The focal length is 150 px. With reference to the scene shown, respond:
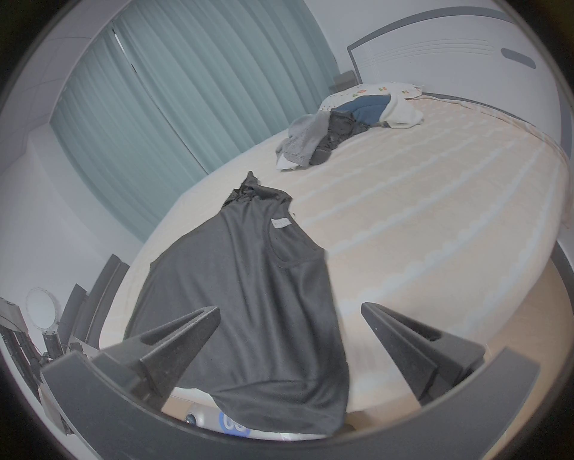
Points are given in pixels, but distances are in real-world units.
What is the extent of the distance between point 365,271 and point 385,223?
0.256 feet

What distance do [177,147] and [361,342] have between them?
1.974 meters

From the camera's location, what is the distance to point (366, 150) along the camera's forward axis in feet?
1.129

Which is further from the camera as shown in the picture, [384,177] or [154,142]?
[154,142]

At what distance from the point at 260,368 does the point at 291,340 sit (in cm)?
4.7

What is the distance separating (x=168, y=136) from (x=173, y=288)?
1.731 m

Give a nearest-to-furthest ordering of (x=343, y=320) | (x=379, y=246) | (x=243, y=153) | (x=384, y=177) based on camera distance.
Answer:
(x=343, y=320)
(x=379, y=246)
(x=384, y=177)
(x=243, y=153)

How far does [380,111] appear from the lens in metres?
0.367

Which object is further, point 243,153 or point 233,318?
point 243,153

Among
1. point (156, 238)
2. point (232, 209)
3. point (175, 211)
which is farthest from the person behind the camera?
point (175, 211)

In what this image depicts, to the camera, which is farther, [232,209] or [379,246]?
[232,209]

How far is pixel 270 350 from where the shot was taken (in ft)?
0.470

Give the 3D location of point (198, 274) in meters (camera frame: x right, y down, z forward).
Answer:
(-0.192, 0.097, 0.304)

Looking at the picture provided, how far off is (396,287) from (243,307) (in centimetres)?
19.2

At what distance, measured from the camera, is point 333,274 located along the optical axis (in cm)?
18.1

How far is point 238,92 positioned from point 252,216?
4.932 ft

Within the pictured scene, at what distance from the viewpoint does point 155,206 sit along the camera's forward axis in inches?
66.08

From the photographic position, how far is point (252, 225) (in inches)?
12.78

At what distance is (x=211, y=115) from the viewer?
1195mm

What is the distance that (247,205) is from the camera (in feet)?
1.294

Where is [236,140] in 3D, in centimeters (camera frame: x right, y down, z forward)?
(-50.0, -89.7, 137.1)

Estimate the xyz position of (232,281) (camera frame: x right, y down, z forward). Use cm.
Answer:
(-9.2, 8.5, 24.5)

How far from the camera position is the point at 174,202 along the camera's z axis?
1.682 m
